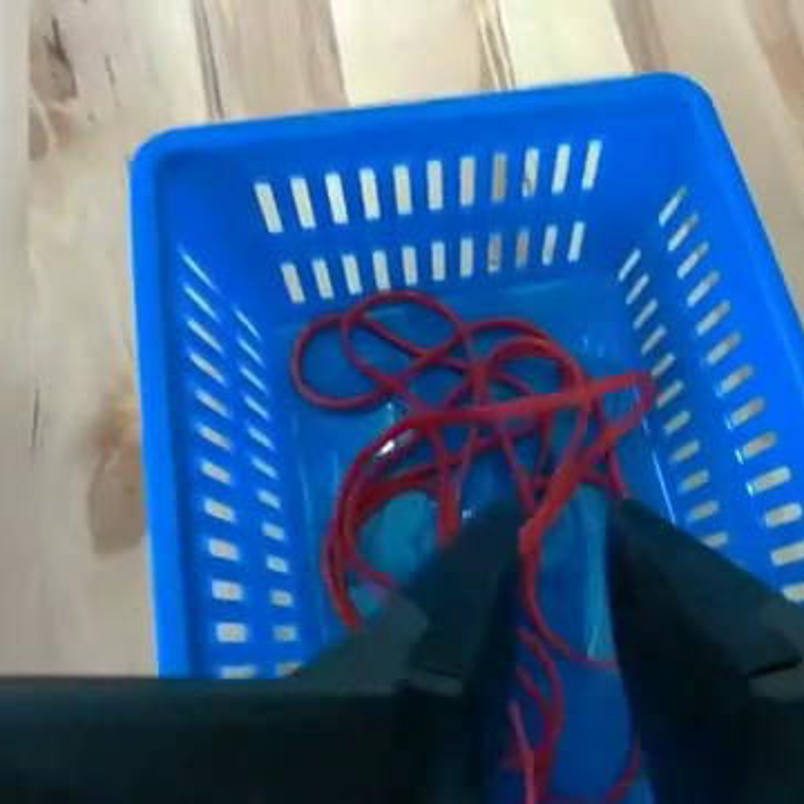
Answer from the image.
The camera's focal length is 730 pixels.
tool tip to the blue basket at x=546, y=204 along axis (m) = 0.077
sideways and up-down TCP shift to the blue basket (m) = left: 0.000 and up: 0.043
